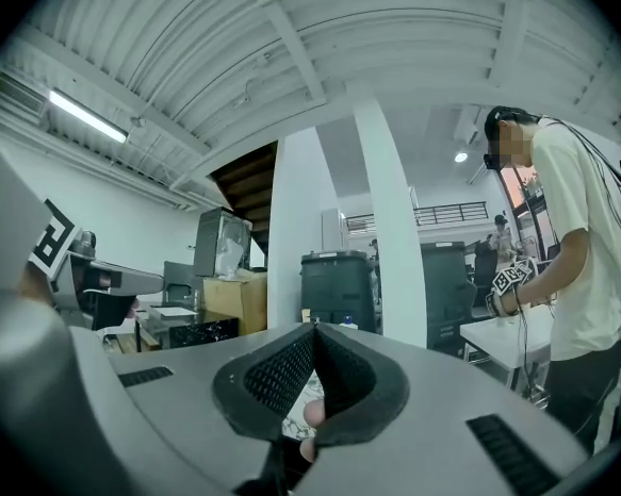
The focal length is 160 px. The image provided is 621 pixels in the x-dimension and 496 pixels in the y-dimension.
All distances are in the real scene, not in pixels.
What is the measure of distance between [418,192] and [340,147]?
11.858ft

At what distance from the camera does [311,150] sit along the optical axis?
2.336m

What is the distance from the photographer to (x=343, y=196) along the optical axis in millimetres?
6412

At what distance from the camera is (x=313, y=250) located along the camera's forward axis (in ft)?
6.698

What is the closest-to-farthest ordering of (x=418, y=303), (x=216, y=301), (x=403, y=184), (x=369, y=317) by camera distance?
(x=418, y=303), (x=403, y=184), (x=369, y=317), (x=216, y=301)

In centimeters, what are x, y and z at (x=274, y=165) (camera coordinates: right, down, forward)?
(-51.3, -115.2, 206.4)

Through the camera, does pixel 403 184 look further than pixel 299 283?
No

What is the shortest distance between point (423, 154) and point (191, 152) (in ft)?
19.984

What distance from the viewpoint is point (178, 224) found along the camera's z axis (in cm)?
280.9

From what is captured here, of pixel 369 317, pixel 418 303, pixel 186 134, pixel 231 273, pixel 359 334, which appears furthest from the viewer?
pixel 186 134

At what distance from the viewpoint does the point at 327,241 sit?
7.766 feet

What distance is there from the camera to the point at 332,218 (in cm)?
239.2

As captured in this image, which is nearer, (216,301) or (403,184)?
(403,184)

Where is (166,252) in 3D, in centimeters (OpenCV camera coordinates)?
(-279.5, 11.4, 253.1)

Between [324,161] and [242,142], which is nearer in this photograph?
[242,142]

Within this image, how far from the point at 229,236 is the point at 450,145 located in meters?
6.383

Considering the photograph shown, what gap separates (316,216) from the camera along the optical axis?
226.4 centimetres

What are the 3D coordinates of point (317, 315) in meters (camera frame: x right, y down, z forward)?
(0.054, 0.504, 1.142)

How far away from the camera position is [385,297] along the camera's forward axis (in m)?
0.720

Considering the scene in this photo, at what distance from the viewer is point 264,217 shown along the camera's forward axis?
8.726ft

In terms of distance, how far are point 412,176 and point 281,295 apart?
6.355m

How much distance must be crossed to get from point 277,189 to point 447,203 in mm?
6642

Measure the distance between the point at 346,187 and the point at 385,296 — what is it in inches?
239.70
